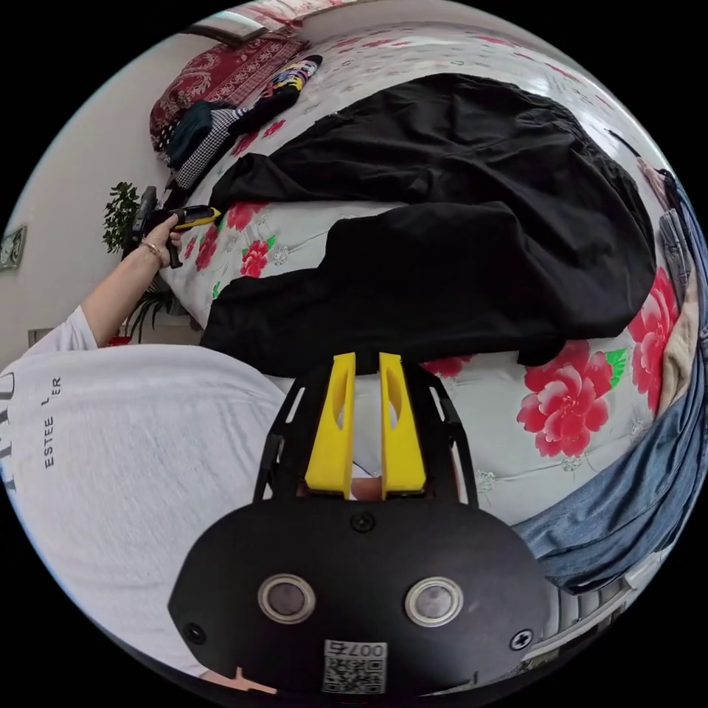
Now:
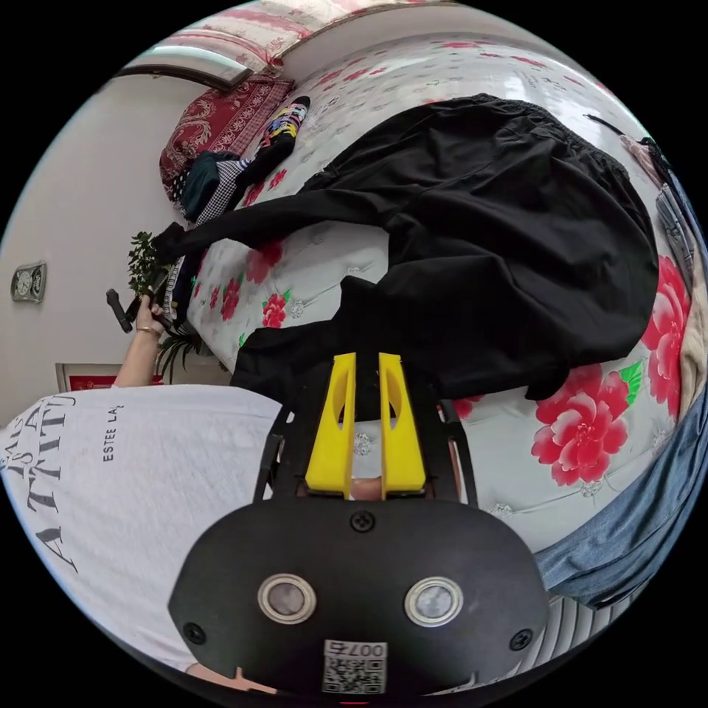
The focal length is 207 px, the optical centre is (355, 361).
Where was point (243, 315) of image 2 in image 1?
[219, 263]
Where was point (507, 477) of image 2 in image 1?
[492, 443]
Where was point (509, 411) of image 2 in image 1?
[499, 375]
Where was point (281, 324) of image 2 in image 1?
[261, 273]
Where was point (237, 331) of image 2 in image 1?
[211, 281]
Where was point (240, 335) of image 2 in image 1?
[215, 285]
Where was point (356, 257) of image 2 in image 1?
[351, 204]
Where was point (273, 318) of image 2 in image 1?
[253, 266]
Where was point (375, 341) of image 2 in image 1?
[364, 292]
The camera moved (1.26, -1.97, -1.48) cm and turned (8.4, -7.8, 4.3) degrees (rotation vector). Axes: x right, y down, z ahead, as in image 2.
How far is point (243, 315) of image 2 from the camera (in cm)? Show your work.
Same point in image 1: (219, 263)
Lens distortion: too large to triangulate
Depth ≈ 39.7 cm
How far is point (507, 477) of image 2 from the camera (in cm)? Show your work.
Same point in image 1: (492, 443)
Lens distortion: too large to triangulate
Depth ≈ 14.0 cm
